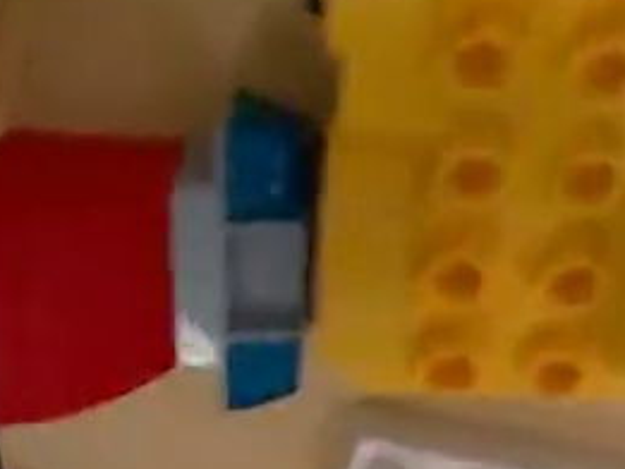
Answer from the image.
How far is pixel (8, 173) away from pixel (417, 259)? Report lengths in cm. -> 6.4
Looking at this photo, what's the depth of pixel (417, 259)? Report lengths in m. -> 0.126
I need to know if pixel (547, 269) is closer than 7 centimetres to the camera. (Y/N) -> N.
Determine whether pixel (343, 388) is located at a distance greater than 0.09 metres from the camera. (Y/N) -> Y.
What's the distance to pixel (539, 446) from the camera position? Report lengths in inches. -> 7.0
